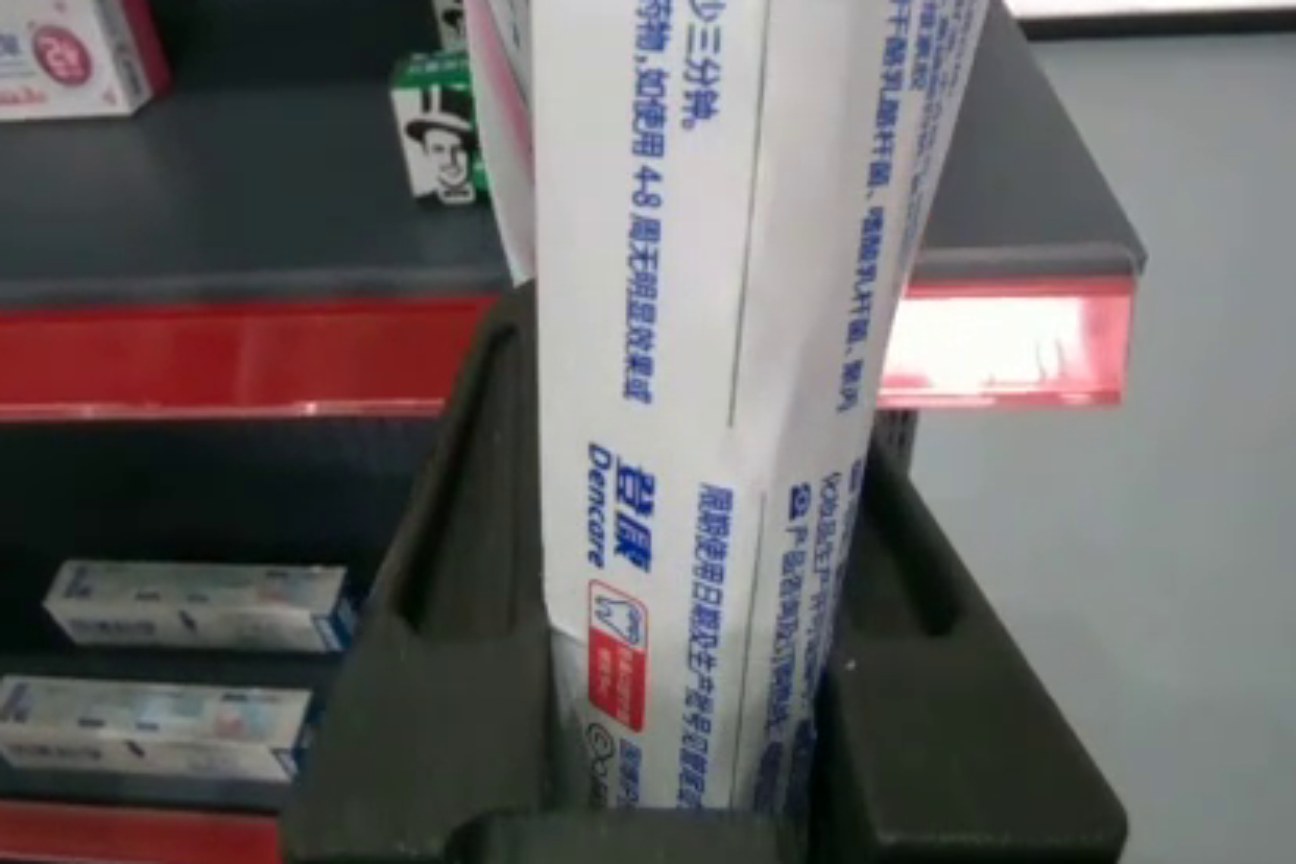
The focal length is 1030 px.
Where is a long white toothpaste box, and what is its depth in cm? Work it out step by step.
Pixel: (57, 721)
Opposite edges: (138, 772), (143, 685)
Apparent size = √((143 - 138)² + (772 - 685)²) = 87 px
Physical size ≈ 5.7 cm
Distance = focal length · physical size / apparent size = 1030 · 5.7 / 87 = 67.5 cm
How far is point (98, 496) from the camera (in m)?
0.86
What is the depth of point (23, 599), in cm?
79.9
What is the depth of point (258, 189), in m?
0.42
